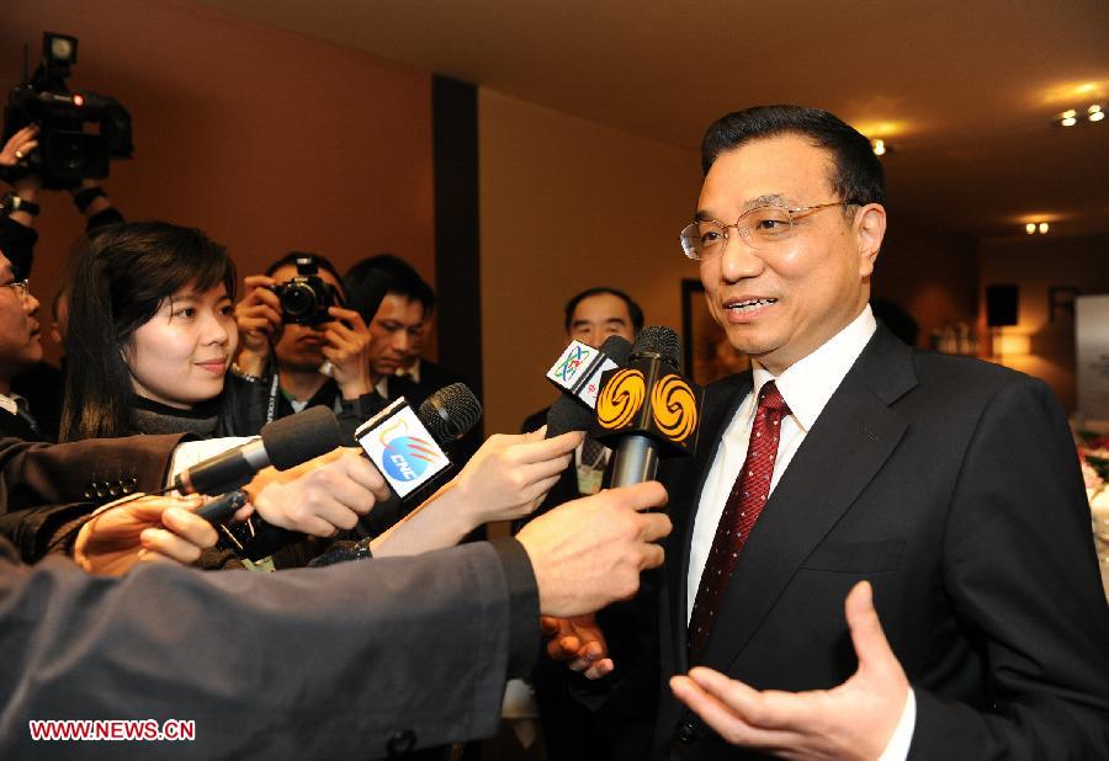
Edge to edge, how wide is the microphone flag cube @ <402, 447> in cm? 5.3 cm
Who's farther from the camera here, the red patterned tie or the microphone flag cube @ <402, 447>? The red patterned tie
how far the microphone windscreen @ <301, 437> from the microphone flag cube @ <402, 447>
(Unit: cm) 8.6 cm
